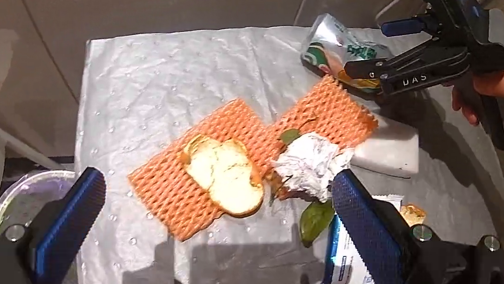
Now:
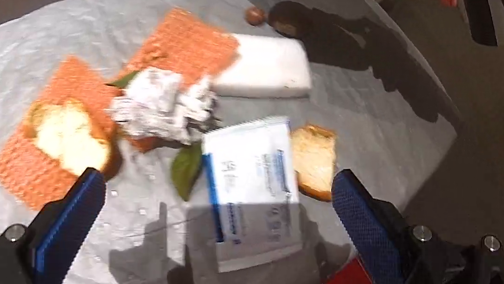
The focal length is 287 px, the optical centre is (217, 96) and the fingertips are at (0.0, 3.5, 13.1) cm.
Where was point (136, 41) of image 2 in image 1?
[287, 95]
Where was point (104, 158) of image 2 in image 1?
[256, 200]
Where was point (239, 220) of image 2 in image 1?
[346, 271]
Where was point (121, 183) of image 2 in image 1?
[256, 221]
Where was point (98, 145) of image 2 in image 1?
[250, 187]
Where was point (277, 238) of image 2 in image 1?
out of view
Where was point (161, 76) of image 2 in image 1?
[324, 144]
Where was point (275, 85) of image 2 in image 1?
[393, 166]
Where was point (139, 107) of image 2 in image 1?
[305, 167]
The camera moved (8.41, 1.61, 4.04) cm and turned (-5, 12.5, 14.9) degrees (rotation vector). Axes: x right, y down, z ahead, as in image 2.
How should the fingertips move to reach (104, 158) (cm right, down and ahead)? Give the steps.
Same point in image 1: (256, 200)
Lens distortion: too large to triangulate
Depth by eye ≈ 19.4 cm
Right of the camera ≈ -8.2 cm
Down from the camera ≈ 4.5 cm
From the fingertips = (right, down, depth) − fingertips = (-8.2, 4.5, 19.4) − (0.0, 3.5, 13.1) = (-8.2, 1.0, 6.3) cm
Between the fingers? no
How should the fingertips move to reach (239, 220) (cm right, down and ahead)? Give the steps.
Same point in image 1: (346, 271)
Lens distortion: too large to triangulate
Depth by eye ≈ 19.3 cm
Right of the camera ≈ 1.6 cm
Down from the camera ≈ 8.9 cm
From the fingertips = (right, down, depth) − fingertips = (1.6, 8.9, 19.3) − (0.0, 3.5, 13.1) = (1.6, 5.4, 6.2) cm
Between the fingers? no
